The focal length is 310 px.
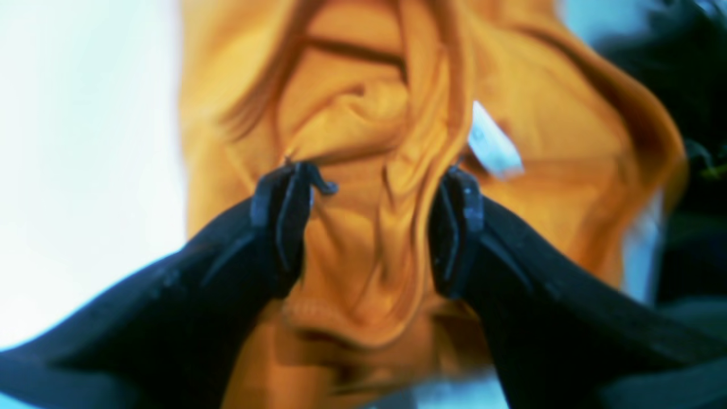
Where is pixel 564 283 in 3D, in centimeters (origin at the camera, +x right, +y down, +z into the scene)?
(3.7, 1.4, 5.8)

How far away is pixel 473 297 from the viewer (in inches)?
3.11

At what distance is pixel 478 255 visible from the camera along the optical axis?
0.074 metres

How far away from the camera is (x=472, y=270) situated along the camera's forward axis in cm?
7.7

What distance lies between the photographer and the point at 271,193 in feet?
0.255

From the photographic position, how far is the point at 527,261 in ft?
0.207

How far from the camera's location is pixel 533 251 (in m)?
0.065

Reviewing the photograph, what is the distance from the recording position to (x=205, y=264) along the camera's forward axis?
0.064m

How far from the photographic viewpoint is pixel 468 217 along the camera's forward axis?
2.89 inches

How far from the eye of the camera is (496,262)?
0.224ft

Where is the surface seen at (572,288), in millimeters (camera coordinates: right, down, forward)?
(37, 15, 56)
